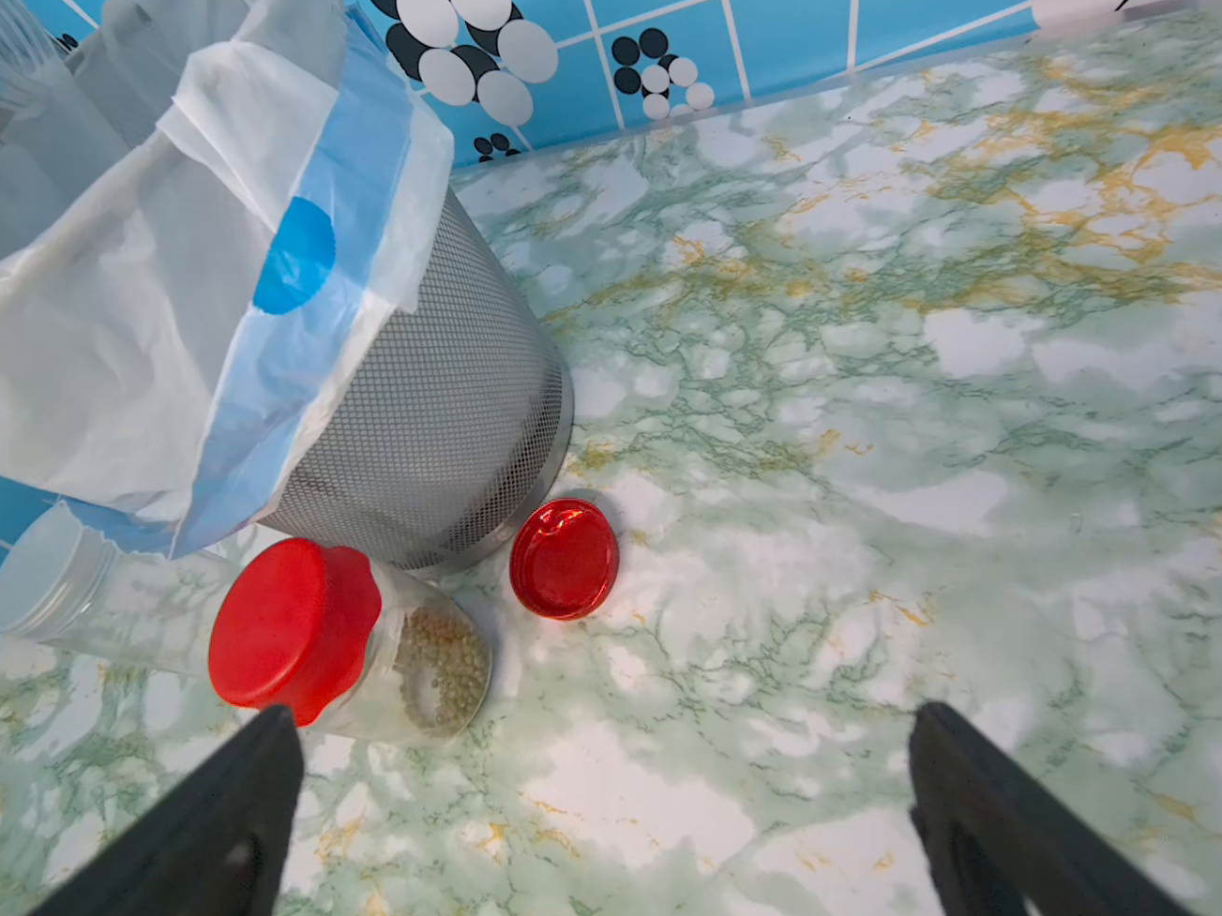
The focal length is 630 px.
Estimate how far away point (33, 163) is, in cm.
31.7
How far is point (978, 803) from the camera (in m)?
0.07
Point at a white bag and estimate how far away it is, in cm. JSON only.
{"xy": [106, 325], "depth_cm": 19.4}
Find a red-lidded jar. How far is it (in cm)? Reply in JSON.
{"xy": [343, 641], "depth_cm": 26.3}
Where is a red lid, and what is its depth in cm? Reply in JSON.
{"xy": [300, 607], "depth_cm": 26.2}
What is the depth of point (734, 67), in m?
0.53
